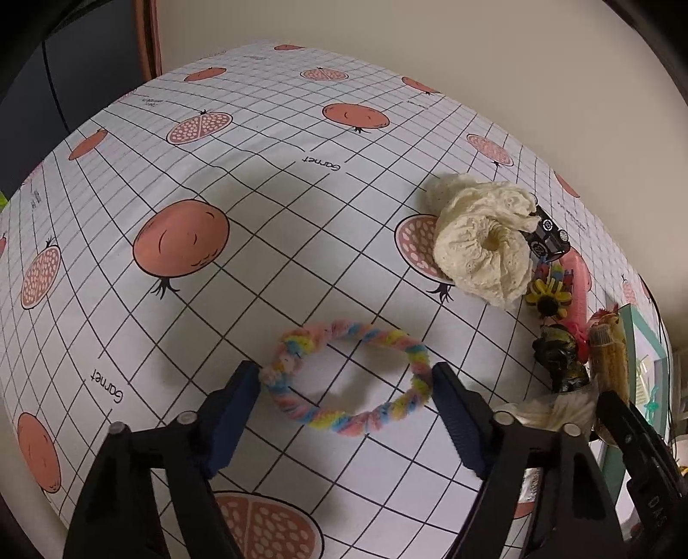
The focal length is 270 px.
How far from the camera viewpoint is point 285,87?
25.2 cm

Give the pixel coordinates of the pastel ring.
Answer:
[344,374]

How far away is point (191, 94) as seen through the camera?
0.23 m

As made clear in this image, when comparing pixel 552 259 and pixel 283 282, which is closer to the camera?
pixel 283 282

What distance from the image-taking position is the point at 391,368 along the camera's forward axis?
134 mm

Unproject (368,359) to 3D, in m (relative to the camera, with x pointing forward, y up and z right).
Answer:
(0.134, -0.033, 0.013)

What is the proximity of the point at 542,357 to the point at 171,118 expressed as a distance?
0.41 metres

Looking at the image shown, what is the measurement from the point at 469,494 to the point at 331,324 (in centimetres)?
13.1

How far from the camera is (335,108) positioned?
0.24 m

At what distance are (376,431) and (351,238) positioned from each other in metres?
0.11

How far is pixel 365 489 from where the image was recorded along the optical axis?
0.347 ft

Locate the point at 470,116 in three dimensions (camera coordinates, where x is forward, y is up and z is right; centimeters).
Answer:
(30.1, 27.5, 19.5)

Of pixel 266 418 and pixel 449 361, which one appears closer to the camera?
pixel 266 418

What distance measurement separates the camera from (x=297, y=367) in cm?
12.7

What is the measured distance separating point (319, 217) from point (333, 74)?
0.31 metres

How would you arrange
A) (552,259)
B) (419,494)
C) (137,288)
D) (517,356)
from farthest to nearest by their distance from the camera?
(552,259), (517,356), (137,288), (419,494)

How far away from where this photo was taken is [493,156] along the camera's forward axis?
0.844 feet

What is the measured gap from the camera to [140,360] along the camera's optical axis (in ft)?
0.37
